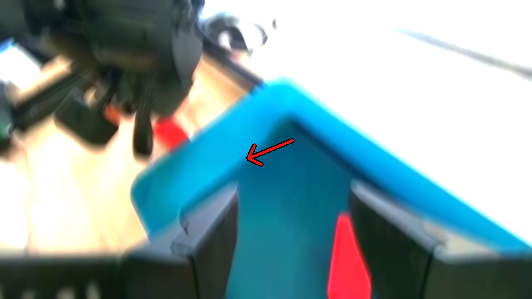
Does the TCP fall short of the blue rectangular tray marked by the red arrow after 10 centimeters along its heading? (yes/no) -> Yes
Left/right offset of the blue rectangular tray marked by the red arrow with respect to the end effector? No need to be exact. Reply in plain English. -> 4 centimeters to the left, more or less.
